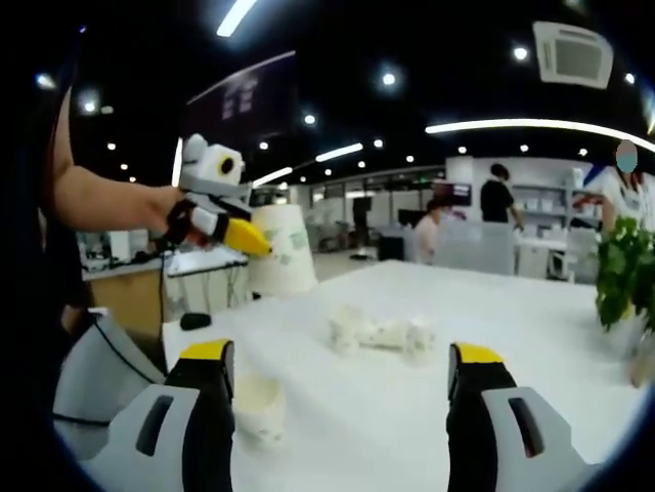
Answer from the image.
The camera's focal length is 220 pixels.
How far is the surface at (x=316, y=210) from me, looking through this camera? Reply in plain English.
The z-distance from the camera to the surface at (x=316, y=210) is 5319 millimetres.
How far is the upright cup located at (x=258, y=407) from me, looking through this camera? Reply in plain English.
The z-distance from the camera to the upright cup located at (x=258, y=407) is 163 millimetres.
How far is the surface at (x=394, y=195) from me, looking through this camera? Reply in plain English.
The z-distance from the camera to the surface at (x=394, y=195) is 5089 millimetres.
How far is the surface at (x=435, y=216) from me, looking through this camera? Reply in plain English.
The z-distance from the camera to the surface at (x=435, y=216) is 2273 millimetres.
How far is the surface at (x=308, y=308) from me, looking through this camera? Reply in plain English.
The z-distance from the camera to the surface at (x=308, y=308) is 645 millimetres.
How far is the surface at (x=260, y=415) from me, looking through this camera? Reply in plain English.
The z-distance from the camera to the surface at (x=260, y=415) is 157 millimetres.
